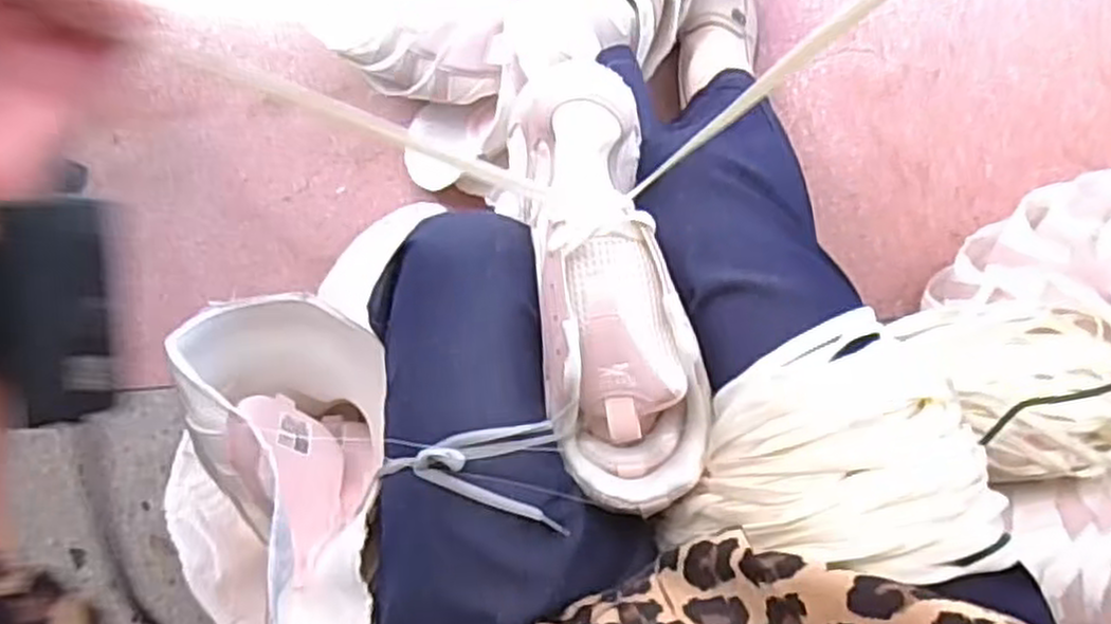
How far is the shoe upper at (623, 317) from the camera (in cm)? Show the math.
Edges: (544, 74), (658, 510)
True size ≈ 24.9 cm
Size in the image = √((658 − 544)² + (510 − 74)²) = 451 px
Focal length ≈ 810 px
Depth = focal length × true size / size in the image = 810 × 24.9 / 451 = 44.7 cm
